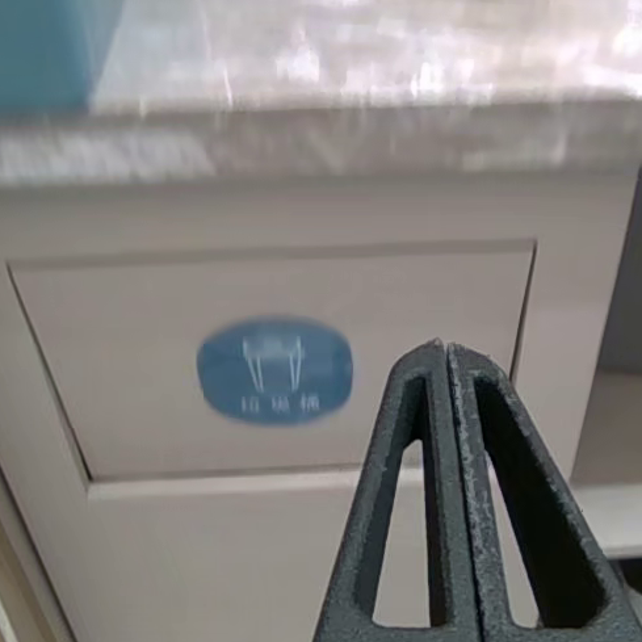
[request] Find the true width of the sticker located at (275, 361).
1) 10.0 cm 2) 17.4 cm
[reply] 1
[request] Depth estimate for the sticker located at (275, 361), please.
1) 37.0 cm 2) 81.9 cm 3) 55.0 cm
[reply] 3
